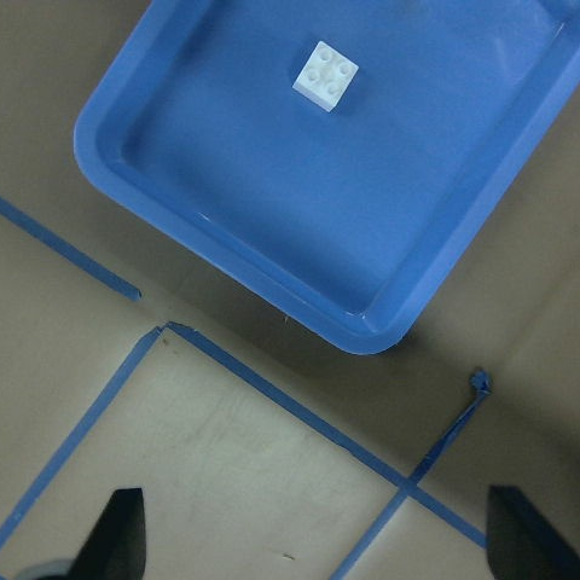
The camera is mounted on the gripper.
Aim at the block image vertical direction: up
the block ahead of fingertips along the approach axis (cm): 24.3
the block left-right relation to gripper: right
